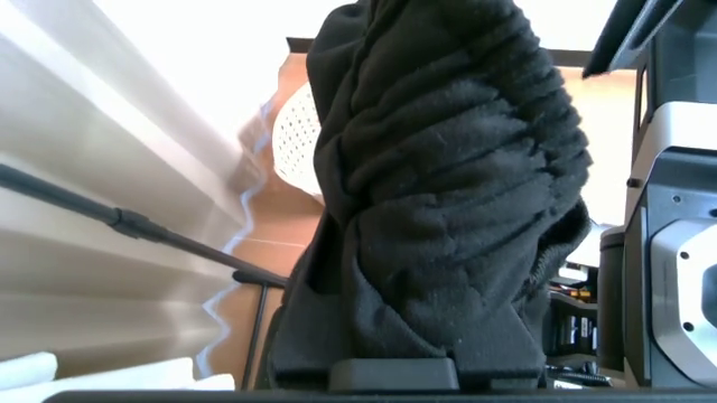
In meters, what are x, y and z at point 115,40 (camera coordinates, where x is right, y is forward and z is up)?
(-0.452, 0.689, 0.301)

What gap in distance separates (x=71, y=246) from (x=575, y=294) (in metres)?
1.079

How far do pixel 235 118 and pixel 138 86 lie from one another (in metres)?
0.442

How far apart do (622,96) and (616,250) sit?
117.9 centimetres

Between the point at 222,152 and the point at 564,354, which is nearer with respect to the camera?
the point at 564,354

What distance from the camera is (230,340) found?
1.196 meters

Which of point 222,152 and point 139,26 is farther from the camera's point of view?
point 222,152

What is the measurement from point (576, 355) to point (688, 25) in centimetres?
70.8

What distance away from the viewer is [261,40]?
4.259 ft

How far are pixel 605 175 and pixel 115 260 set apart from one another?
1.424 m

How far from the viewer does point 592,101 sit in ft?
4.354

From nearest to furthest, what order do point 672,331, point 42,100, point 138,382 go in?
1. point 672,331
2. point 42,100
3. point 138,382

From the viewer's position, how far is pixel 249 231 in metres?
1.335

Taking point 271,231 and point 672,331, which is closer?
point 672,331

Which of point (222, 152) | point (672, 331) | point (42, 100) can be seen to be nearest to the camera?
point (672, 331)

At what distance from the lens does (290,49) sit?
5.052 feet

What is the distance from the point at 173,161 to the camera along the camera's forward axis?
0.914 m

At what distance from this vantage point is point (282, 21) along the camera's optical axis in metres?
1.413

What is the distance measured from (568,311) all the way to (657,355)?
62.4cm

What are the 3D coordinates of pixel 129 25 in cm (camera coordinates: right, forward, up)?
(-44.3, 71.7, 34.4)

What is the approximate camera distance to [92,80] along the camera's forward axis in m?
0.656

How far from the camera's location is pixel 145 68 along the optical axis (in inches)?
30.62

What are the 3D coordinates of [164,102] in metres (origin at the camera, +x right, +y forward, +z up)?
(-0.447, 0.856, 0.230)
